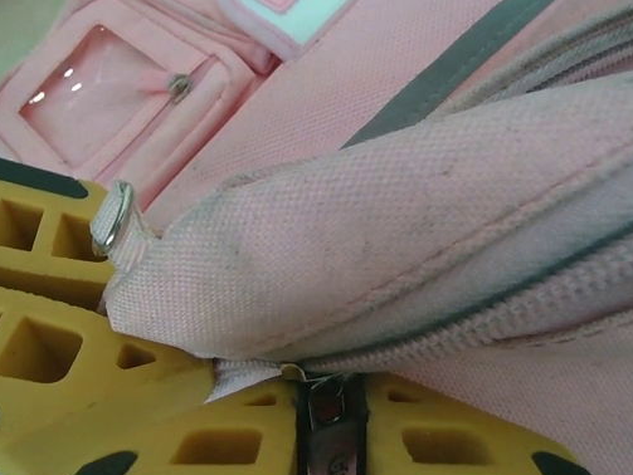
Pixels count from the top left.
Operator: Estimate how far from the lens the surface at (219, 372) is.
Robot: 98 mm
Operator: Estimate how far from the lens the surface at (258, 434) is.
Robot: 71 mm
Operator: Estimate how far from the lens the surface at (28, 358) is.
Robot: 88 mm
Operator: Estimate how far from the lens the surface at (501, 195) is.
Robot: 63 mm
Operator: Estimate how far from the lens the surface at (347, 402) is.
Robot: 84 mm
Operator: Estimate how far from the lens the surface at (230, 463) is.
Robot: 75 mm
